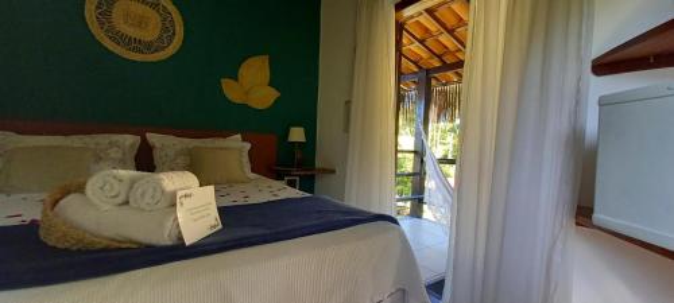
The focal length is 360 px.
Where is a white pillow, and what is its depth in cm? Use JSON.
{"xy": [182, 147], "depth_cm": 217.0}
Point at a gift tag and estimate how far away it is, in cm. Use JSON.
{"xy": [197, 213], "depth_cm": 112.2}
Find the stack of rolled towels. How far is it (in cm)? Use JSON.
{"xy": [128, 206], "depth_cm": 109.3}
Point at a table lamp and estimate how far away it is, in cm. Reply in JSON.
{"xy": [297, 140], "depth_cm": 278.2}
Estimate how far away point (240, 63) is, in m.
2.637
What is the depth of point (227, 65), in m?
2.585
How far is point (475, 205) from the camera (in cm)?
163.5
